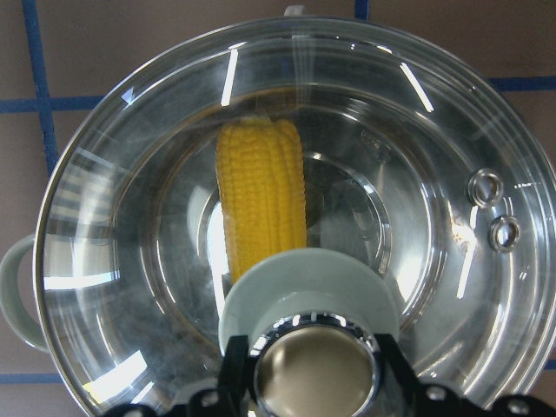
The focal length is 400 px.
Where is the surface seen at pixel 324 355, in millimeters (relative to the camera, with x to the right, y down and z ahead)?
(14, 49, 132)

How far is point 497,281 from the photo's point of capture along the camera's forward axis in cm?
21.2

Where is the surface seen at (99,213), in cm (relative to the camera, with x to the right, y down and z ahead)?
(-8.7, 0.4, 19.0)

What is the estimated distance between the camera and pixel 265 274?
15.7cm

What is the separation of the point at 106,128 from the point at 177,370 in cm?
14.9

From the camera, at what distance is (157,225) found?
250mm

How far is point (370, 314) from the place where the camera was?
0.16 meters

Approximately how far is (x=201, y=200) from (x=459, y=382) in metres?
0.18

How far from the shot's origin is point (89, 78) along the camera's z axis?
29.7cm

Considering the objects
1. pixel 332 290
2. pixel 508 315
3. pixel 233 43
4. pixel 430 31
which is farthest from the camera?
pixel 430 31

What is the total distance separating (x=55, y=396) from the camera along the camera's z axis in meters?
0.36

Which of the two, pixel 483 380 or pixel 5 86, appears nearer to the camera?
pixel 483 380

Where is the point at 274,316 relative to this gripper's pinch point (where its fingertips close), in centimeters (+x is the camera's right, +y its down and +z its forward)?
(-1.4, -2.1, -1.7)

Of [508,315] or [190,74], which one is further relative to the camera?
[508,315]

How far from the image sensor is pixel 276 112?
221 mm

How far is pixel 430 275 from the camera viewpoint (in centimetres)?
27.0

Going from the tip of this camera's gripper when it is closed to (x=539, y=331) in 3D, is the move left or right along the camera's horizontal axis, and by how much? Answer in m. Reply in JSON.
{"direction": "right", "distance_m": 0.112}

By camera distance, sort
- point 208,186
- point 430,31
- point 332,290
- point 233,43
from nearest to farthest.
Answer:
point 332,290 < point 233,43 < point 208,186 < point 430,31

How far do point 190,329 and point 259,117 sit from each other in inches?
5.91

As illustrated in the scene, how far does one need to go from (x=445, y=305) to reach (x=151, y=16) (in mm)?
281

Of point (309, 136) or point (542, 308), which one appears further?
point (309, 136)

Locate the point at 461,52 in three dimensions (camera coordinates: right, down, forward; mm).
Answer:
(129, -111, 291)

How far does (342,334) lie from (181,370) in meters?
0.15

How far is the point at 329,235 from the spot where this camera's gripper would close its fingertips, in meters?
0.14

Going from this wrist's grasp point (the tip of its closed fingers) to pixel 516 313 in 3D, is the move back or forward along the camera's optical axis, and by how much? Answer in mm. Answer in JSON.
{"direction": "forward", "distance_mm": 41}

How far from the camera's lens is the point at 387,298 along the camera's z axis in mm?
162

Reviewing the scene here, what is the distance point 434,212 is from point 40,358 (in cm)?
35.2
